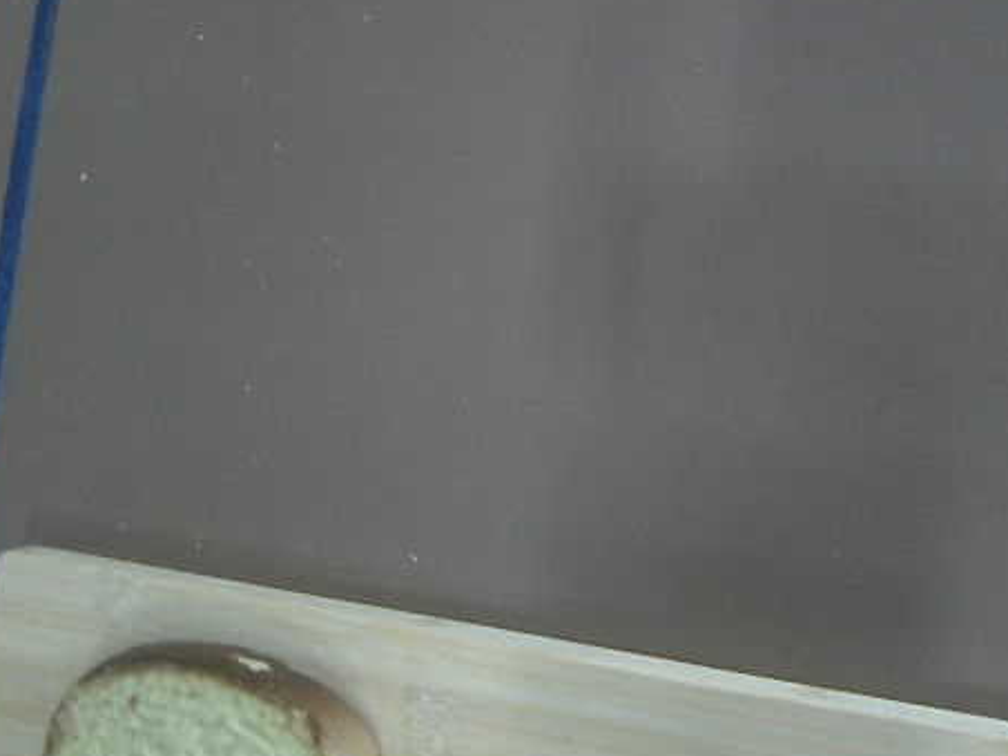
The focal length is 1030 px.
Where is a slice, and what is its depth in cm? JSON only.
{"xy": [179, 734], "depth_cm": 31.1}
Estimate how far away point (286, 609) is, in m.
0.33
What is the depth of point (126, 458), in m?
0.36
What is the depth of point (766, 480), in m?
0.31
